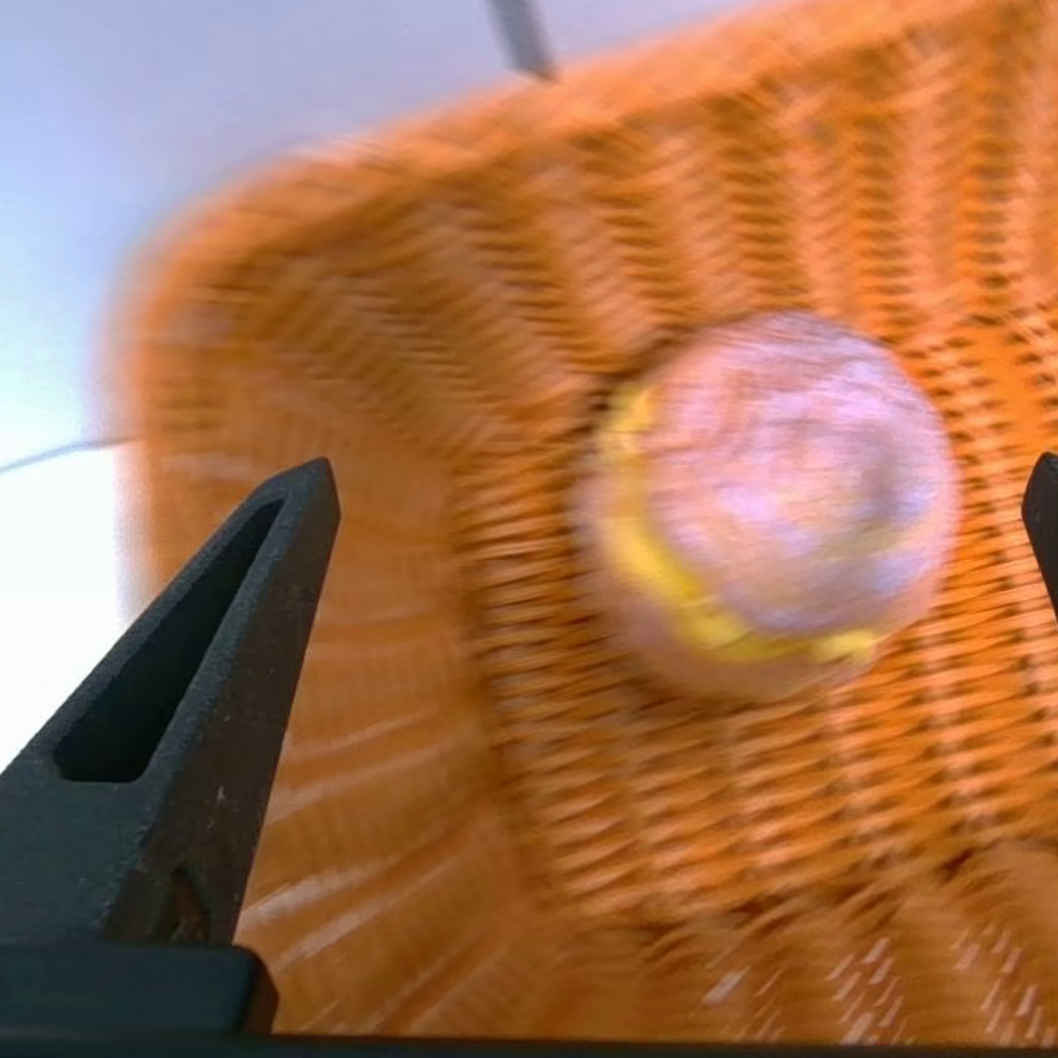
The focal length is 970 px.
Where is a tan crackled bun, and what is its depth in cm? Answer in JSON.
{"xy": [768, 497], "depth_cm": 16.9}
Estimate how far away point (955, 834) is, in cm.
21.0
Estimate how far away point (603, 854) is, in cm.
21.9
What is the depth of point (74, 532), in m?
0.28
